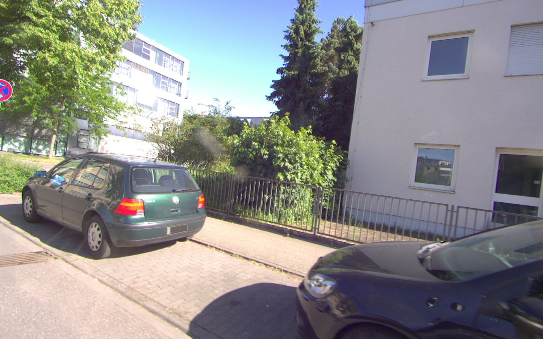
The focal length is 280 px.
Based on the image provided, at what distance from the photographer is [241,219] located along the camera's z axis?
7.22 metres

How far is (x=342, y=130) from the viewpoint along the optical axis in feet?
49.6

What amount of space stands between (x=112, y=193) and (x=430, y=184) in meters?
9.47

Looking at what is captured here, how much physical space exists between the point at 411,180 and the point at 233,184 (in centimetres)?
635

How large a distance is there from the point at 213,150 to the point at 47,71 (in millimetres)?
11202

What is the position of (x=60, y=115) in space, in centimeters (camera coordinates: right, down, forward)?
(-2045, -571, 2683)

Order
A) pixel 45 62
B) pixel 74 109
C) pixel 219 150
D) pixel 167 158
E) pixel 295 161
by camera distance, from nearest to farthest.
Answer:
pixel 295 161 → pixel 45 62 → pixel 167 158 → pixel 219 150 → pixel 74 109

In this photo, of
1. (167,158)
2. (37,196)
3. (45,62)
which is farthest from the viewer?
(167,158)

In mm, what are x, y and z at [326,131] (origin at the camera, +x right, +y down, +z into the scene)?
(2913, -2392, 15226)

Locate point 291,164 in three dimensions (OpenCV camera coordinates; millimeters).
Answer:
(490, -316, 7299)

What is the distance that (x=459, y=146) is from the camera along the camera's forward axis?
359 inches

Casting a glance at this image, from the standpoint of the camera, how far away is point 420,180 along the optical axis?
11894mm

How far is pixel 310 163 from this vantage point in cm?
782

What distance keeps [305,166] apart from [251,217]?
6.22 ft

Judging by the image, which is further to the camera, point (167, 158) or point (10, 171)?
point (167, 158)

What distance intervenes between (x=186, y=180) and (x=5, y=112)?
3110cm

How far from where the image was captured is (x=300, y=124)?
13.7m

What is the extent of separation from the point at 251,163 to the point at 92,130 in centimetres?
3237

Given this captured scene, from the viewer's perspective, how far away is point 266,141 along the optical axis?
282 inches

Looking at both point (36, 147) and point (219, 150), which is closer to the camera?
point (219, 150)

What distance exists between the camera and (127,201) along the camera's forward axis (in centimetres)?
380

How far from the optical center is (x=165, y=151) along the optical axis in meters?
14.6

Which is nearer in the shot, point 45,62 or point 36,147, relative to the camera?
point 45,62
